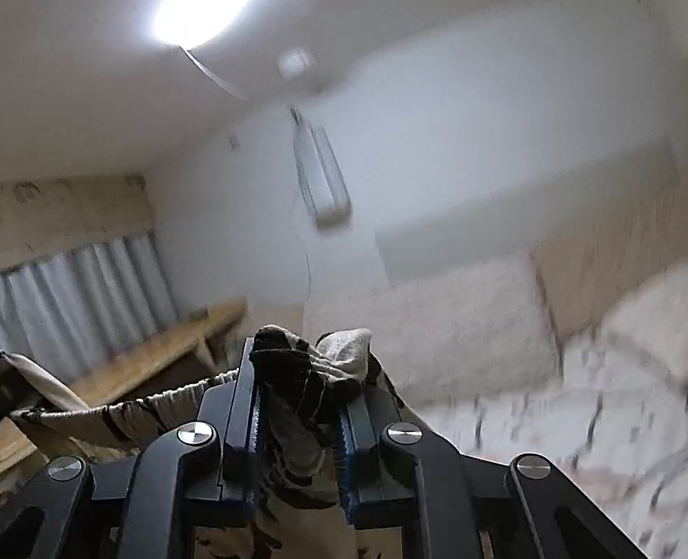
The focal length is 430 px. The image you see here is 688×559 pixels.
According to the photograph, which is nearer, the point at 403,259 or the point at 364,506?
the point at 364,506

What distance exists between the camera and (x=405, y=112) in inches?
52.52

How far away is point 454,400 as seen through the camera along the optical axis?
3.337 ft

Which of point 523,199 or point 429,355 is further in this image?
point 523,199

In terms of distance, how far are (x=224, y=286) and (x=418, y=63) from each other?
111.0 centimetres

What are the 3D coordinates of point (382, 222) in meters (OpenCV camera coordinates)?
(0.132, -0.193, 1.449)

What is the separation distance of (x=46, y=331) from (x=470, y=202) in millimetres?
1415

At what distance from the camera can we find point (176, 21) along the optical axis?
659mm

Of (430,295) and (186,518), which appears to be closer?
(186,518)

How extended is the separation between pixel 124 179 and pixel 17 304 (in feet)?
2.394

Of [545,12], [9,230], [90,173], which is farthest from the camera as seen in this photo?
[90,173]

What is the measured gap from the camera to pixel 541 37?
1.154 meters

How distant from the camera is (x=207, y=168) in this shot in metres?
1.537

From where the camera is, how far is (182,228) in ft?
5.337

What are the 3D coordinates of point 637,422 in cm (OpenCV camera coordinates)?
(56.5, 28.2, 64.1)

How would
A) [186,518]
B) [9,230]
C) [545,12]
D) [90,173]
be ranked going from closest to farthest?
[186,518]
[9,230]
[545,12]
[90,173]

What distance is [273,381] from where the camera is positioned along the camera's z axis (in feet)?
0.359

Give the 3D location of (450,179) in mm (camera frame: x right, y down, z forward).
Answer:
(359, -324, 1360)

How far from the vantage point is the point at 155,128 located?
47.53 inches

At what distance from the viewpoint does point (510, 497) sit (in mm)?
70

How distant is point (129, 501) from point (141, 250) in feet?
5.532

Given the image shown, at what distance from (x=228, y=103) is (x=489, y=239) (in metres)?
0.977

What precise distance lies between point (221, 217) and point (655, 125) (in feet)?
5.498
